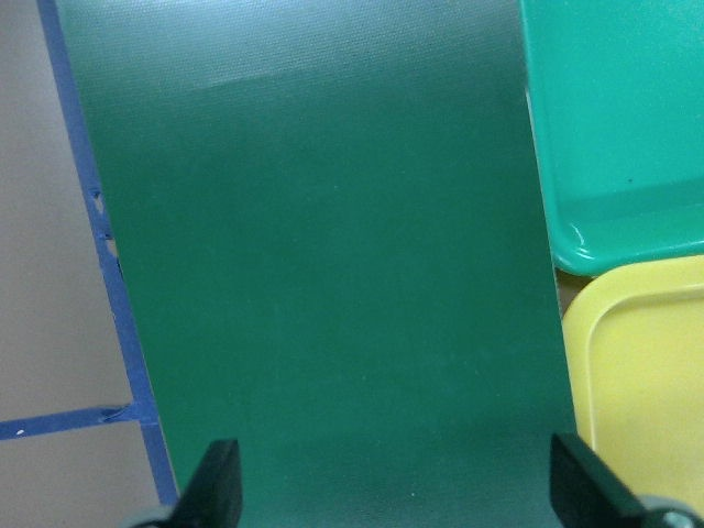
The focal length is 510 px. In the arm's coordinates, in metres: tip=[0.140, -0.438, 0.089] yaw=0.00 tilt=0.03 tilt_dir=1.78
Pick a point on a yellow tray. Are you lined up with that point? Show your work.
Yellow tray: at (634, 325)
Where the gripper would land: (387, 418)
Error right in the picture ~ 0.124 m
Error up in the picture ~ 0.018 m
Picture right, in the arm's axes = (cos(yaw), sin(yaw)) = (cos(0.00), sin(0.00)) = (1.000, 0.000)
Picture up, in the arm's axes = (-sin(yaw), cos(yaw)) = (0.000, 1.000)
Move = error right * picture right + error up * picture up = 0.124 * (1.000, 0.000) + 0.018 * (0.000, 1.000) = (0.124, 0.018) m
Goal = tip + move = (0.140, -0.438) + (0.124, 0.018) = (0.264, -0.420) m
Distance to move = sqrt(0.124**2 + 0.018**2) = 0.125 m
Lined up (within 0.02 m)? 0.125 >= 0.02, so no
